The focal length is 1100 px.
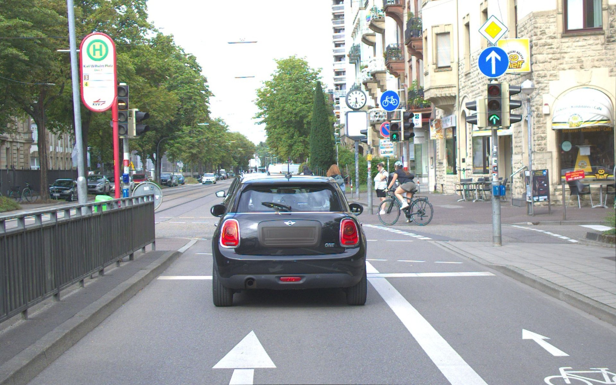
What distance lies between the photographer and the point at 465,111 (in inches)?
1872

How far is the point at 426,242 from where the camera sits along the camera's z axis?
71.4ft

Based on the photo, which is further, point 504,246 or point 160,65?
point 160,65

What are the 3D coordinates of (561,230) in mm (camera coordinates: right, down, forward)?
(5586, 914, 24048)

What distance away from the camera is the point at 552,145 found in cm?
3328

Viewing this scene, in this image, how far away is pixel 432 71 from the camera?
5961 centimetres

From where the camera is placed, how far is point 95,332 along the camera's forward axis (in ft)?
33.1

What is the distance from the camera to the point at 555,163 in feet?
109

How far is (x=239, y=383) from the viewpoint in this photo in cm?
776

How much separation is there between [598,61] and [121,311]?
78.7 feet

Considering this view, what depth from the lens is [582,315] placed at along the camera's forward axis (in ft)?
36.7

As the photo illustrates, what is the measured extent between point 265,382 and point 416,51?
59715mm

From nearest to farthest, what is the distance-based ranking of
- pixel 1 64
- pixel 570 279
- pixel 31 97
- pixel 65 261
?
1. pixel 65 261
2. pixel 570 279
3. pixel 1 64
4. pixel 31 97

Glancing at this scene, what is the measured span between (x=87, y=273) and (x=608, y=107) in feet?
72.9

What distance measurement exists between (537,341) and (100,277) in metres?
6.09

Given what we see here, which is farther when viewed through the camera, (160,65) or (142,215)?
(160,65)

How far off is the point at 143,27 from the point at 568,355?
7178 cm

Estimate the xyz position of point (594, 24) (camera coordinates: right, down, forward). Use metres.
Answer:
(8.63, -4.85, 32.80)

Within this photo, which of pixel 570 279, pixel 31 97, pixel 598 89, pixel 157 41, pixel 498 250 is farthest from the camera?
pixel 157 41

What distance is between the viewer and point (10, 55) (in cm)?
5407

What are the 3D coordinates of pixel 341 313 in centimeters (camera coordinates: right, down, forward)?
(36, 128, 1133)

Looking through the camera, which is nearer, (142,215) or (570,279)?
(570,279)

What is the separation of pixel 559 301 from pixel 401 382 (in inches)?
200
